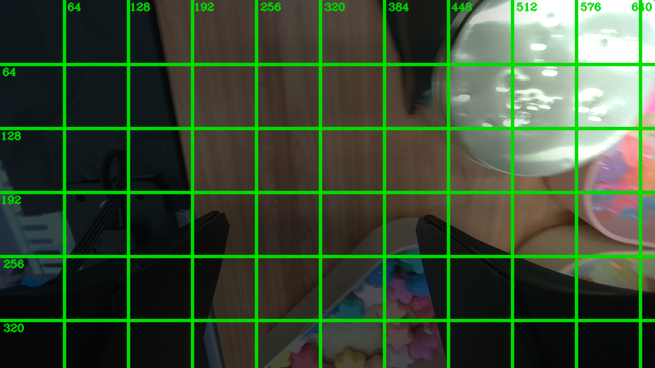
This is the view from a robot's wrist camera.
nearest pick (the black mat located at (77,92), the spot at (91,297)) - the spot at (91,297)
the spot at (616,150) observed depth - 18.9 centimeters
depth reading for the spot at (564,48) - 12.4 centimeters
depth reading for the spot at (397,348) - 24.1 centimeters
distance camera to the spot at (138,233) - 23.0 centimeters
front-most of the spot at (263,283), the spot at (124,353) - the spot at (124,353)
